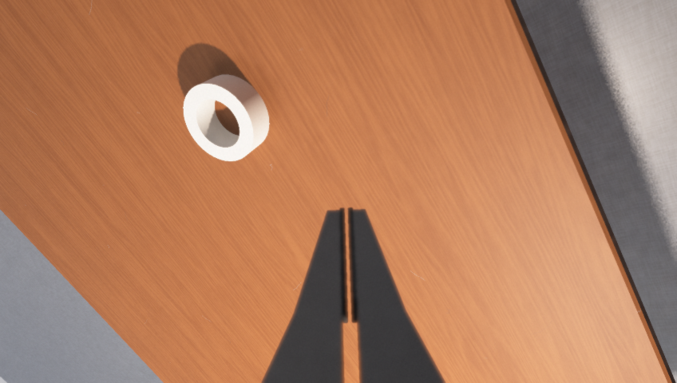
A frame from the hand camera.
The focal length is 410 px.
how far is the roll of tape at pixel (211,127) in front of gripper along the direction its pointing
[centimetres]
Looks like 13.7 cm.
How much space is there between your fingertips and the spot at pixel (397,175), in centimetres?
Around 12.7 cm to the spot at pixel (397,175).
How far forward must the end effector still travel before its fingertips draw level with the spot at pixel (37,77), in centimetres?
Approx. 21.1 cm.
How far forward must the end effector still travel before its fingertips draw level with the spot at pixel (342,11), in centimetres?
13.1 cm from the fingertips.
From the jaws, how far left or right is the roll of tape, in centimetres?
From here, 8.5 cm left.
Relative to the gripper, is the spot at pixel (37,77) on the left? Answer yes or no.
Yes.
